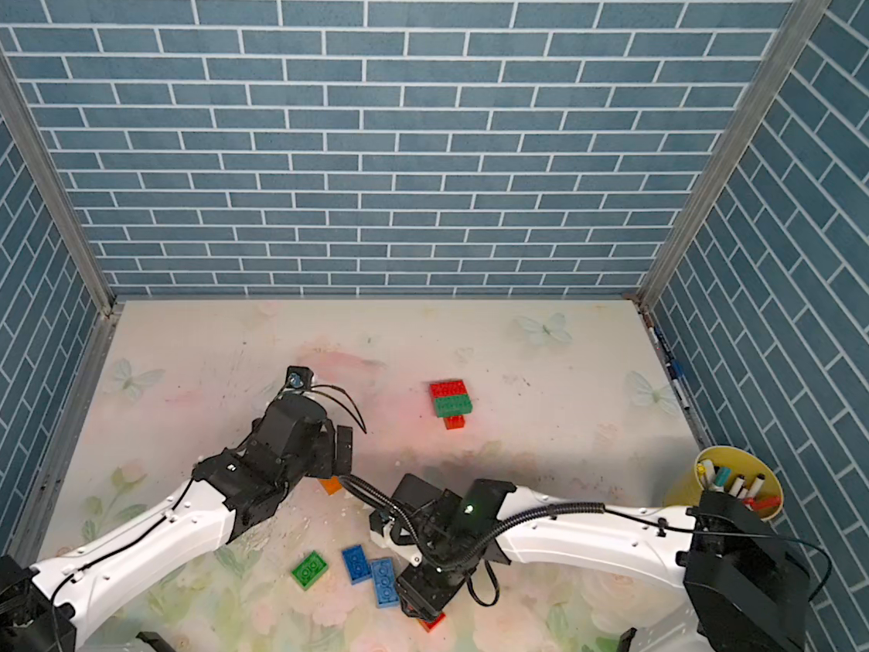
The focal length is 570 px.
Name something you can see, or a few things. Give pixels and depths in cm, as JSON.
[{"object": "red lego brick", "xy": [450, 389], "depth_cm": 103.9}, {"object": "dark blue lego brick", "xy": [358, 565], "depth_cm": 85.6}, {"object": "green square lego brick", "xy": [308, 571], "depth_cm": 85.2}]
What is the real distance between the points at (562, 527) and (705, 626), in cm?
13.0
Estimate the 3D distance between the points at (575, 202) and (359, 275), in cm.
45.2
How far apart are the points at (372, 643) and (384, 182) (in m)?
0.765
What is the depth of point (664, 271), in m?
1.204
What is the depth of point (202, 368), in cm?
111.5
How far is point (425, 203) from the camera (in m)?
1.083
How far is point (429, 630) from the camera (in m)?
0.811
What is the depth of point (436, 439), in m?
1.018
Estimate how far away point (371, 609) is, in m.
0.832
